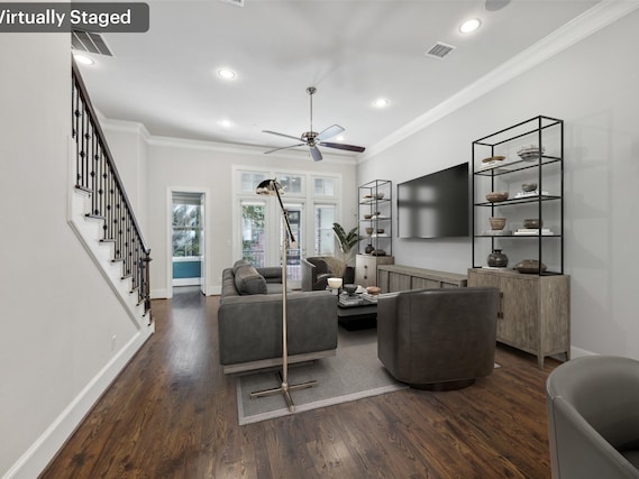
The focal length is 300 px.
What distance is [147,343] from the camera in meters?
3.51

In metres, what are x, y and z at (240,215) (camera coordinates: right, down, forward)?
(-1.73, -0.53, 6.69)

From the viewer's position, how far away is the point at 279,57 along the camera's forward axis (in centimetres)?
337

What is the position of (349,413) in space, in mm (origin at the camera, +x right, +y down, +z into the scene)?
(216, 1208, 2055)

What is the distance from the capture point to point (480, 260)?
12.8 feet

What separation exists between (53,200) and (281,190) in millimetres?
1383

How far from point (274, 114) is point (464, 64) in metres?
2.85

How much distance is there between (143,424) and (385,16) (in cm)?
377

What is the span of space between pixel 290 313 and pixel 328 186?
5249mm

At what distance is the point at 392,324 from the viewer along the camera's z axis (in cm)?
233

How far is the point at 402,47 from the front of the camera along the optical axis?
312cm

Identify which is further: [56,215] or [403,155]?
[403,155]

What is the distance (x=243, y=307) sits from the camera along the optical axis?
2451 mm

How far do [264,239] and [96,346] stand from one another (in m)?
4.60

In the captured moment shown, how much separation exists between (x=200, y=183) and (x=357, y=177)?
3685mm

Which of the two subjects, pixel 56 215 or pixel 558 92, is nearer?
pixel 56 215

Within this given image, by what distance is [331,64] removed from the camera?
3.48 metres

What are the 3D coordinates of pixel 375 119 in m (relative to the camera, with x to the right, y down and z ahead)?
(0.99, -2.08, 5.10)

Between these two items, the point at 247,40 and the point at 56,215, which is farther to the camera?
the point at 247,40

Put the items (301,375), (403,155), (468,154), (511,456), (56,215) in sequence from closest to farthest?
(511,456) → (56,215) → (301,375) → (468,154) → (403,155)

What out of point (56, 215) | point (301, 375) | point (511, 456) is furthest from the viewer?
point (301, 375)

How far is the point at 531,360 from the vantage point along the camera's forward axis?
9.32 ft

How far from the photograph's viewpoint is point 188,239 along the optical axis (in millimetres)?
7880
